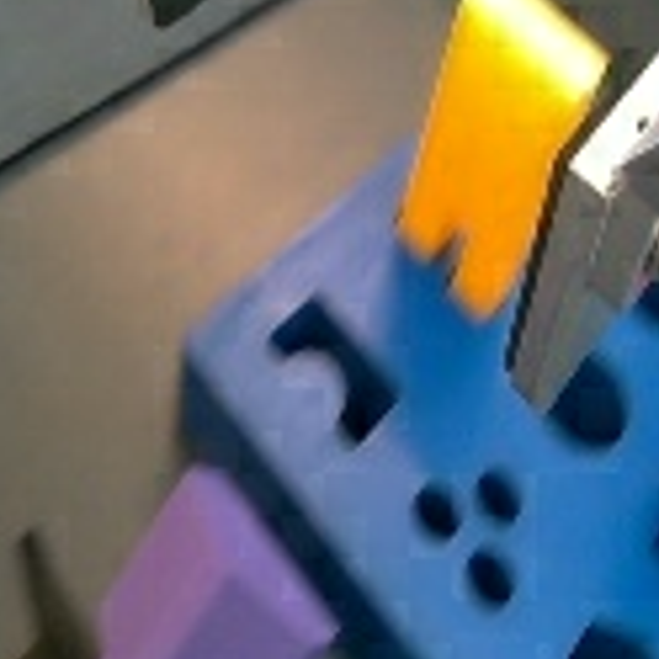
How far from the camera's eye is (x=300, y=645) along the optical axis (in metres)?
0.22

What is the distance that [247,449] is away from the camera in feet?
1.07

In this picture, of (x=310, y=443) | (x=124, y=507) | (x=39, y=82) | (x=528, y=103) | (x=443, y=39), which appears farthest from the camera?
(x=443, y=39)

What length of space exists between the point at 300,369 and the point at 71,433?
105 millimetres

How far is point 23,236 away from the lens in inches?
15.63

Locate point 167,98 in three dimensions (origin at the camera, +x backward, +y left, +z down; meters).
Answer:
(-0.456, 0.090, -0.096)

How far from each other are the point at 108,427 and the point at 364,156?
7.37 inches

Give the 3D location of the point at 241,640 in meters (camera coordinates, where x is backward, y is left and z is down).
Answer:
(-0.215, 0.023, 0.060)

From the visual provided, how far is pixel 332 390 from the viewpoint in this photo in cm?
33.4

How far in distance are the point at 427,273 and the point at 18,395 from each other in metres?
0.18

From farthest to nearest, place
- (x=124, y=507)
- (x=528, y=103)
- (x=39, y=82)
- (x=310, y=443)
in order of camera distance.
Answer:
(x=39, y=82)
(x=124, y=507)
(x=310, y=443)
(x=528, y=103)

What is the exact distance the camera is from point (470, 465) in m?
0.33

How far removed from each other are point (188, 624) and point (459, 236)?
0.678 ft

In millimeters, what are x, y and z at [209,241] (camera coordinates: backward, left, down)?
(-418, 61, -33)

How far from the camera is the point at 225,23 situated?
0.48m

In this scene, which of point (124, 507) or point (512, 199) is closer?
point (512, 199)

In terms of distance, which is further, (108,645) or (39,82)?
(39,82)

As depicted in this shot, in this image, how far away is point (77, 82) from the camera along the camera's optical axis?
43.0 centimetres

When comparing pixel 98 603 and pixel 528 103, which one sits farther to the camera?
pixel 98 603

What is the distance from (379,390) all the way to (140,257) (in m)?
0.13

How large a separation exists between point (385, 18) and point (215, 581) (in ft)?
1.23

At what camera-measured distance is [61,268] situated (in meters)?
0.39

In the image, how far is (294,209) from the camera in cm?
43.8
